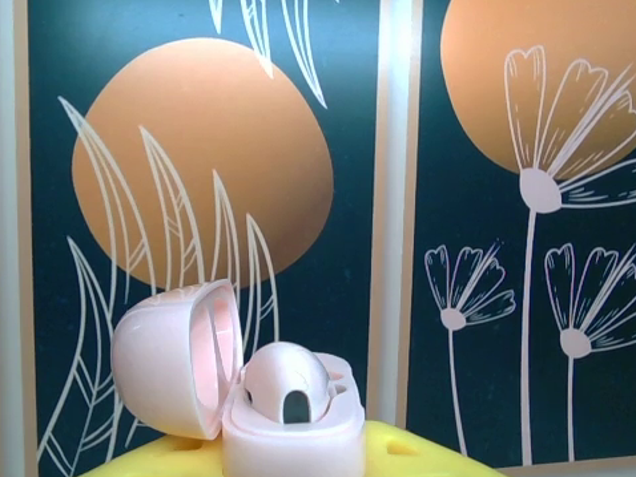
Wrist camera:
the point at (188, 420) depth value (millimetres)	72
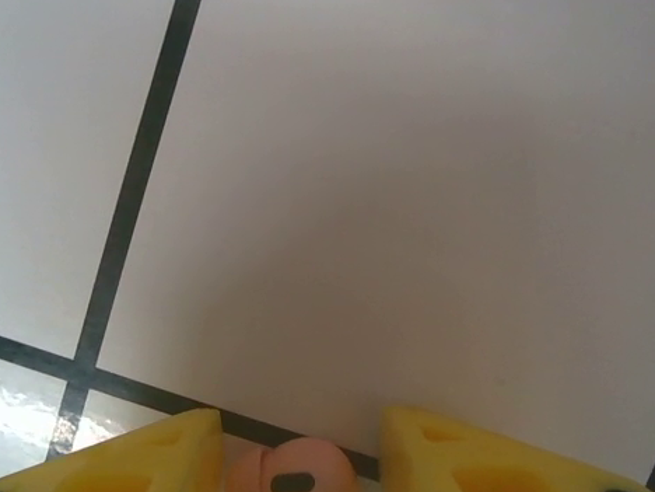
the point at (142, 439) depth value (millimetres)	77
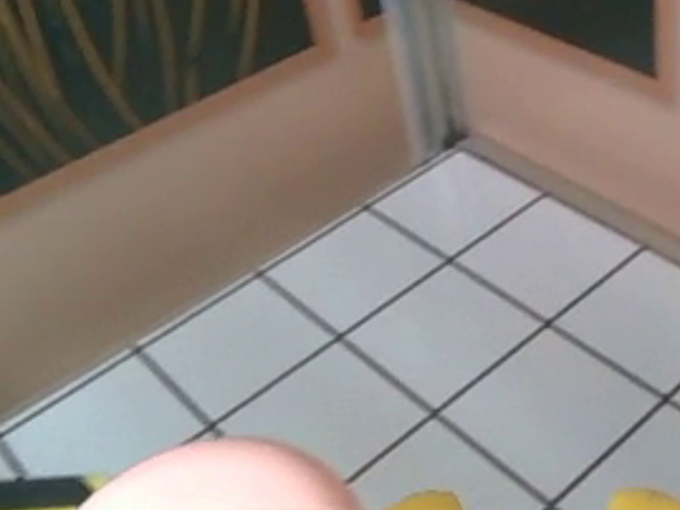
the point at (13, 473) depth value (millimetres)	661
